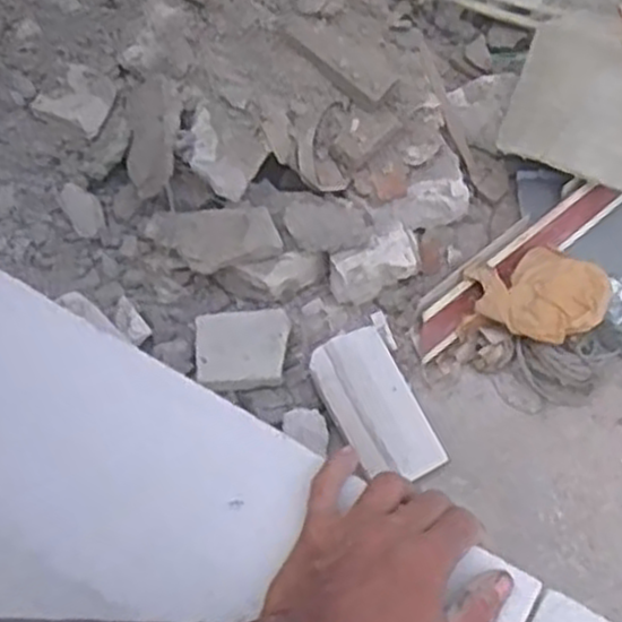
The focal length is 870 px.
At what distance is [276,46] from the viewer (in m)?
1.138

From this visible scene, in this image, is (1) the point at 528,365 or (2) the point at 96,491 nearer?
(2) the point at 96,491

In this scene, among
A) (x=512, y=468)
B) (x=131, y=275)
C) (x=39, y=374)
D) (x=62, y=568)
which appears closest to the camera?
(x=62, y=568)

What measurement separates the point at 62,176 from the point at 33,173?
0.039 meters

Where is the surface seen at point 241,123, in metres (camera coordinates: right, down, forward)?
(-0.085, -0.239, 1.127)

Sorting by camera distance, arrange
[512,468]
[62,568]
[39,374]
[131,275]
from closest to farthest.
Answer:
[62,568]
[39,374]
[512,468]
[131,275]

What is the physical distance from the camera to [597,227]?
47.27 inches

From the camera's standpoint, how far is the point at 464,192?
1.194 metres

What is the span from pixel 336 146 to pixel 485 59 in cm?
40.0

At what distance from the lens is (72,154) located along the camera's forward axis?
1236 mm

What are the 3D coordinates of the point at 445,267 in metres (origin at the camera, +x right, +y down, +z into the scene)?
(0.190, -0.062, 1.209)

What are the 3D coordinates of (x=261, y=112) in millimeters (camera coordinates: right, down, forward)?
(-59, -253, 1124)

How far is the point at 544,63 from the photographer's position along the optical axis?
1251mm

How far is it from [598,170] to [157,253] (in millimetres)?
619

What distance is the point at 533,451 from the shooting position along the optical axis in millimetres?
1077

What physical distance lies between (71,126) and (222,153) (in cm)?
23.8

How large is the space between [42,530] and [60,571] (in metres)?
0.033

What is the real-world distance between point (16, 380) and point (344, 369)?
1.723ft

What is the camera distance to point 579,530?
1023 mm

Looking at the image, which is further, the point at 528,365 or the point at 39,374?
the point at 528,365

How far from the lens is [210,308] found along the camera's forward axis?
1.202 metres

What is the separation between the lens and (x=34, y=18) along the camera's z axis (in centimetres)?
128.1

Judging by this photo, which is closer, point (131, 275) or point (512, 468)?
point (512, 468)
